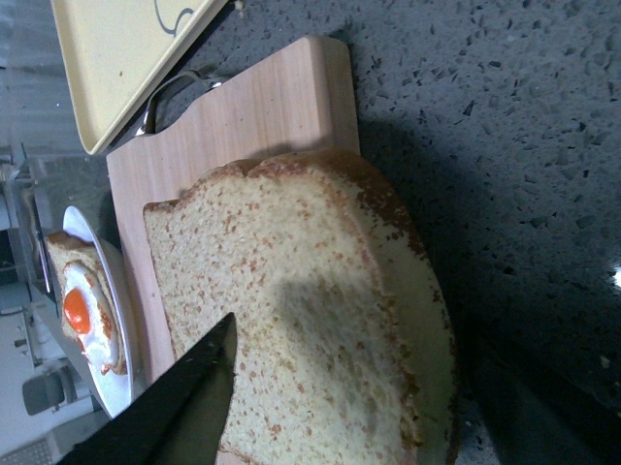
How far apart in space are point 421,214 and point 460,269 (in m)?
0.018

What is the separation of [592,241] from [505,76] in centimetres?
3.9

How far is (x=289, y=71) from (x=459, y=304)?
79 millimetres

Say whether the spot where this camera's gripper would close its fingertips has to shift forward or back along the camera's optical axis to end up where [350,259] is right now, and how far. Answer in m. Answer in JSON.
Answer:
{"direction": "back", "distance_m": 0.020}

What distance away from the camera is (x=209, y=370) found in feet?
0.255

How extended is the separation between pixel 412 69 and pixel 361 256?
5.3 cm

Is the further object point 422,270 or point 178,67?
point 178,67

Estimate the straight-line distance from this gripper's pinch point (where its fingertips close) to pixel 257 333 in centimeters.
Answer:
3.0

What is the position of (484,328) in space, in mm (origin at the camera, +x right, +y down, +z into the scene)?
(43, 22, 94)

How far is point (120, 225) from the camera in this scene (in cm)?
27.8

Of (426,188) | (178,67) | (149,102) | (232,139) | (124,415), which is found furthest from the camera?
(149,102)

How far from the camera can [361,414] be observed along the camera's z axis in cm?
8.6

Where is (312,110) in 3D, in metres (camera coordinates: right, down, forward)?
(0.001, -0.034, 0.104)

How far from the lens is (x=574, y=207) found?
0.252 ft

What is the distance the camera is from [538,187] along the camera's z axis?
0.266 feet

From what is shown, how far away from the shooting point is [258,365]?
0.394ft

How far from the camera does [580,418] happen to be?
0.215ft

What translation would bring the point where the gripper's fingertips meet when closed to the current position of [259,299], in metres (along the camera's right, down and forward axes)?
(-0.023, -0.004, 0.013)

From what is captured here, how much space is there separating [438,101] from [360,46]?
0.030 meters

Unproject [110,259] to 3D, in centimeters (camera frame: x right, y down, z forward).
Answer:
(-14.8, 1.6, 28.2)

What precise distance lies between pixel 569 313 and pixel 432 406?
3.6 cm

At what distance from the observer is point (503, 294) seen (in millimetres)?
91

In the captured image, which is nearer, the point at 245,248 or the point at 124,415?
the point at 124,415

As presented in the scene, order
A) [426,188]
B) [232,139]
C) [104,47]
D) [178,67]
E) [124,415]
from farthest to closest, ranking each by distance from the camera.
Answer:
[104,47], [178,67], [232,139], [426,188], [124,415]

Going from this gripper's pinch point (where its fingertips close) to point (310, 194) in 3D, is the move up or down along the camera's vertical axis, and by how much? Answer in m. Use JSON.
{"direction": "up", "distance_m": 0.032}

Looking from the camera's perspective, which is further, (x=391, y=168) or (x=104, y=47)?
(x=104, y=47)

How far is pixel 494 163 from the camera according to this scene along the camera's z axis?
3.42 inches
